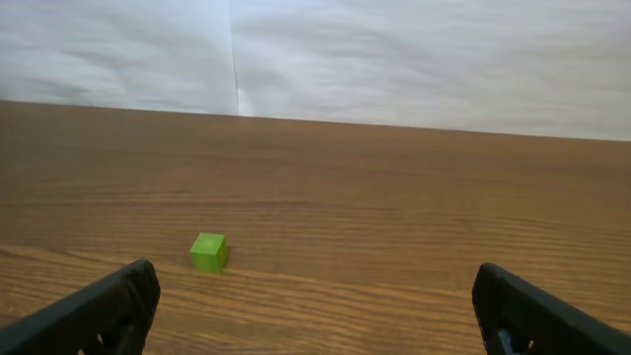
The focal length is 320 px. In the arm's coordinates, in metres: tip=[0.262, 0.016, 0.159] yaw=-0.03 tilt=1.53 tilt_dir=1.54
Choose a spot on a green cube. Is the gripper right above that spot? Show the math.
Green cube: at (208, 250)
Going straight down, the gripper lands: below the image
Gap right in the image ≈ -0.102 m
Gap up in the image ≈ 0.160 m
Image right, in the arm's axes = (cos(yaw), sin(yaw)) = (cos(-0.03), sin(-0.03)) = (1.000, -0.030)
Image up, in the arm's axes = (-sin(yaw), cos(yaw)) = (0.030, 1.000)
Move = gap right · image right + gap up · image up = -0.102 · (1.000, -0.030) + 0.160 · (0.030, 1.000) = (-0.097, 0.163) m
Target = tip + move = (0.262, 0.016) + (-0.097, 0.163) = (0.165, 0.179) m
Length of the move = √((-0.097)² + 0.163²) = 0.190 m
Lined up (within 0.02 m)? 0.190 ≥ 0.02, so no
